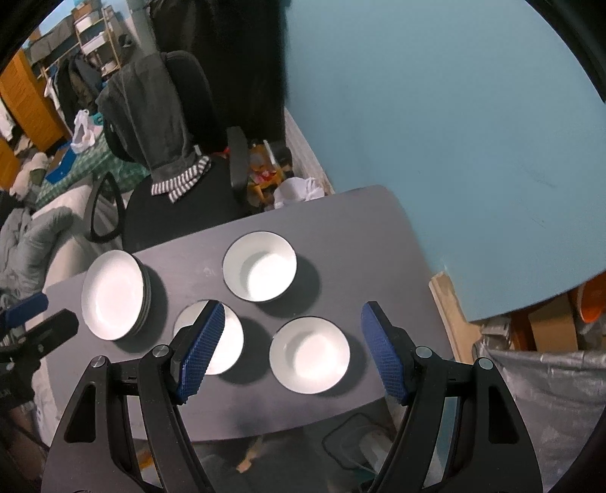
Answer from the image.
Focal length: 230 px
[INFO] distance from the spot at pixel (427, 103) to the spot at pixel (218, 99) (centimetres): 88
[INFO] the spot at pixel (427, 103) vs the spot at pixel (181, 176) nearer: spot at pixel (427, 103)
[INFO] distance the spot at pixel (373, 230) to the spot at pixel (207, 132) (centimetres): 65
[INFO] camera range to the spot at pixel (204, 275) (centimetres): 39
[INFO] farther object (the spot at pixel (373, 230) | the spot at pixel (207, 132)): spot at pixel (207, 132)
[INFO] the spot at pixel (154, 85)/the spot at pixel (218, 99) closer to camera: spot at pixel (154, 85)
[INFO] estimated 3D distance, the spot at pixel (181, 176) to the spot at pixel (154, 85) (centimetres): 35
